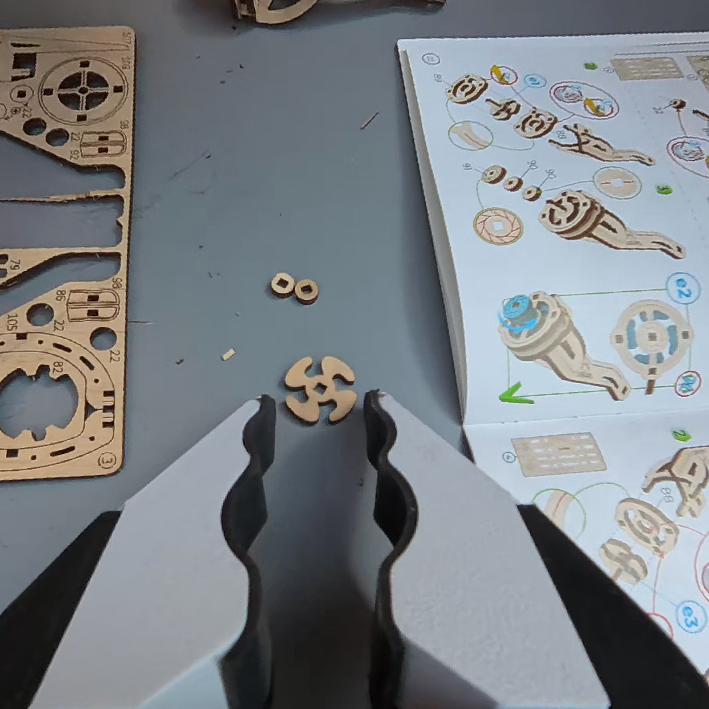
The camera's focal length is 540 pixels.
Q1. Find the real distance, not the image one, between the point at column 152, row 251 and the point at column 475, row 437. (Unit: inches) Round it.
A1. 5 inches or so.

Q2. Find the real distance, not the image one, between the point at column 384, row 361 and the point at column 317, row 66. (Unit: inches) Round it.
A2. 5 inches or so.

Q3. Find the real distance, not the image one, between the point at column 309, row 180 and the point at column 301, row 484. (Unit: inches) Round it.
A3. 4 inches or so.

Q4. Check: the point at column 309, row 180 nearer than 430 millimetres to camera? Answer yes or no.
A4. yes

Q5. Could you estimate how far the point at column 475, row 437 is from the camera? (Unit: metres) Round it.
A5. It's about 0.16 metres away.

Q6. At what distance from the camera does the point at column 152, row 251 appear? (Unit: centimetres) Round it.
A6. 18 centimetres or so.

